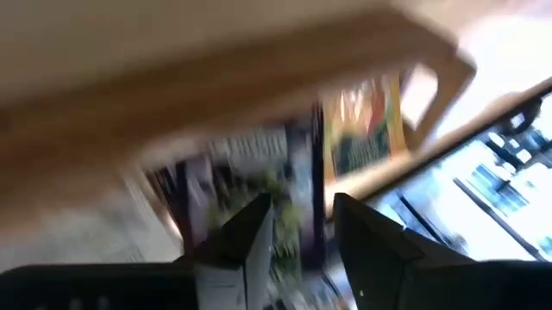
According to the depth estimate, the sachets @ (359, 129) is 16.4 cm from the camera.
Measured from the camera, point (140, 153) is 9.4 cm away.
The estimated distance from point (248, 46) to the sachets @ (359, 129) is 7.8 cm.
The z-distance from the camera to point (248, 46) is 13.2 cm.
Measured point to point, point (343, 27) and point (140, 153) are 11.6 cm apart.
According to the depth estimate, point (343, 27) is 14.6 cm from the camera.
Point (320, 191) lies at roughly 14.1 cm from the camera.
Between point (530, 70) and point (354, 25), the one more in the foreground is point (354, 25).
